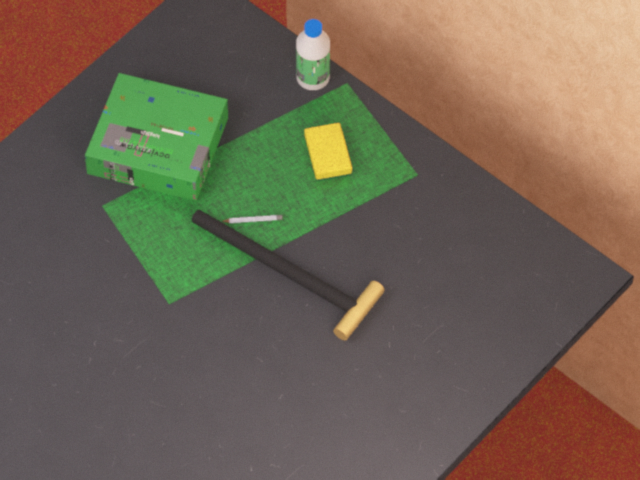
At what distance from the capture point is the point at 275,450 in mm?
4031

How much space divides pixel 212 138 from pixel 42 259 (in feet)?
1.150

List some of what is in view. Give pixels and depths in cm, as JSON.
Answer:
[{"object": "pencil", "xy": [254, 219], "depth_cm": 425.3}, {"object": "bottle", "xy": [313, 56], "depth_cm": 432.4}]

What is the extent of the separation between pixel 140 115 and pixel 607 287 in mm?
836

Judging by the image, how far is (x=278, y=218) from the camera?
425.5cm

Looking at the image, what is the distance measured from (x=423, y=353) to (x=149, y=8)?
69.34 inches

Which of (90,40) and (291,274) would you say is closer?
(291,274)

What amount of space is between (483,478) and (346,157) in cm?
99.1

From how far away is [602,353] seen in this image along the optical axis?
4.985m

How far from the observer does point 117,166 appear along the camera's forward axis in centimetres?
426.1

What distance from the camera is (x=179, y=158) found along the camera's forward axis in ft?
13.969

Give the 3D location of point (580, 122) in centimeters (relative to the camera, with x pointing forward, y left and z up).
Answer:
(447.2, -45.7, 20.6)

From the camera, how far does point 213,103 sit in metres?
4.318

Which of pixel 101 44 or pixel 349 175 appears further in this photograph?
pixel 101 44

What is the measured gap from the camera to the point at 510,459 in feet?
16.576

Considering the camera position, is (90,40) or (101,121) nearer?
(101,121)

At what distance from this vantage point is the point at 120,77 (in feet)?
14.260

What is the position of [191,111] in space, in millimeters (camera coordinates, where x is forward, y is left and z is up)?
(4309, 217, 217)
